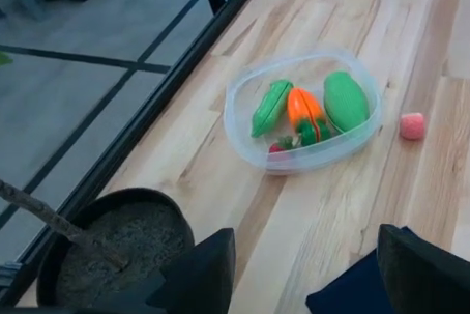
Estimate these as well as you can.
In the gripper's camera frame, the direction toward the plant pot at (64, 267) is down.
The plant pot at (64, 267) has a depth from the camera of 27.3 cm.
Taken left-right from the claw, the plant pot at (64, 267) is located 18.2 cm left.
